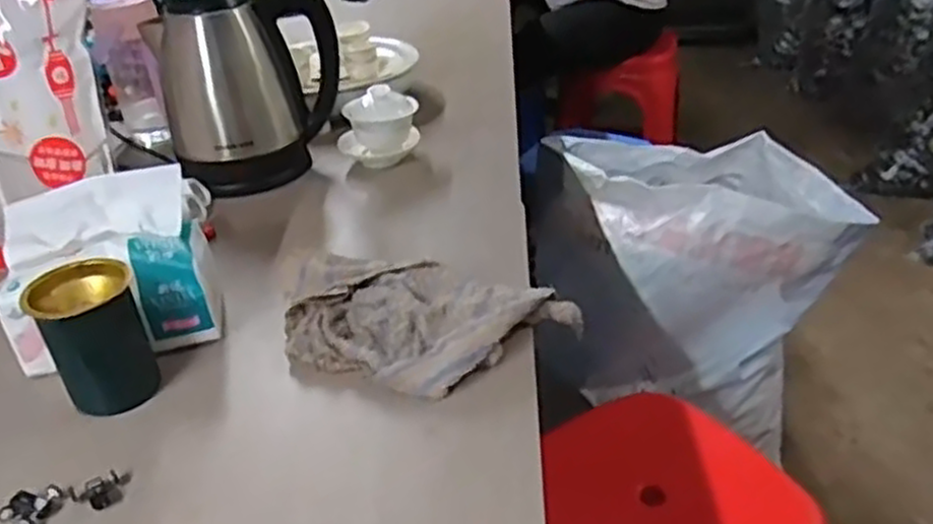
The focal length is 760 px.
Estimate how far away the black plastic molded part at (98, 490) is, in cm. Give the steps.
Opposite edges: (75, 501), (131, 473)
Real size ≈ 4.3 cm
Apparent size = sqrt((131 - 75)^2 + (501 - 473)^2) = 63 px
Distance from the camera = focal length * real size / apparent size = 760 * 4.3 / 63 = 51.9 cm
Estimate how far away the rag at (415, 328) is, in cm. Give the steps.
Opposite edges: (301, 266), (579, 330)
Real size ≈ 23.1 cm
Apparent size = sqrt((579 - 301)^2 + (330 - 266)^2) = 285 px
Distance from the camera = focal length * real size / apparent size = 760 * 23.1 / 285 = 61.6 cm
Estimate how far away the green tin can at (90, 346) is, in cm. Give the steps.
Opposite edges: (68, 262), (116, 415)
Real size ≈ 12.4 cm
Apparent size = sqrt((116 - 68)^2 + (415 - 262)^2) = 160 px
Distance from the camera = focal length * real size / apparent size = 760 * 12.4 / 160 = 58.9 cm
